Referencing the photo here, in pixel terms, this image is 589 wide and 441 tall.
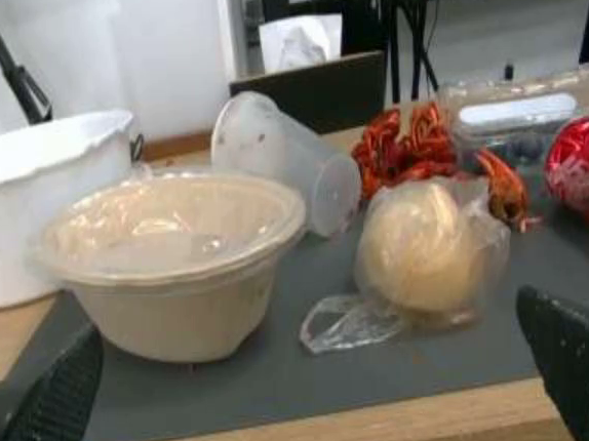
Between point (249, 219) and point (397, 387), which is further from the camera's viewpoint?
point (249, 219)

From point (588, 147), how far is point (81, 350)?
0.412m

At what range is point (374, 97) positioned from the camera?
76.7cm

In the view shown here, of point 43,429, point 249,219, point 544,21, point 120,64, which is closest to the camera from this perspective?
point 43,429

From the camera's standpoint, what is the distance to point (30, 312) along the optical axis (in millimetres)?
411

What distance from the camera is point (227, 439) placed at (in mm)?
251

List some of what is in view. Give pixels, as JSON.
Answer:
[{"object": "beige shallow bowl", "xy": [172, 263]}]

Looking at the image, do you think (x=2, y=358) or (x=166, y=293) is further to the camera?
(x=2, y=358)

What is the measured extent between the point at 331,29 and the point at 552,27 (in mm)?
2468

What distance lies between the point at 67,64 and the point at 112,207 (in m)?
0.499

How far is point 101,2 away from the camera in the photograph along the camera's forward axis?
31.00 inches

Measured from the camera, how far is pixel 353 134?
0.739m

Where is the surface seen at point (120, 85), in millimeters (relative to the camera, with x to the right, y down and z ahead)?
(-287, -165, 819)

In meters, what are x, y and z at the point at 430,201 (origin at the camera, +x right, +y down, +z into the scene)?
(0.083, -0.008, 0.316)

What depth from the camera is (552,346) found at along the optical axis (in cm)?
10.6

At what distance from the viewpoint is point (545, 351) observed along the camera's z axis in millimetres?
109

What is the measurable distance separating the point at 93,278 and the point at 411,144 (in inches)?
13.75

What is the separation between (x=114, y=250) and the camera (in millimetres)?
364
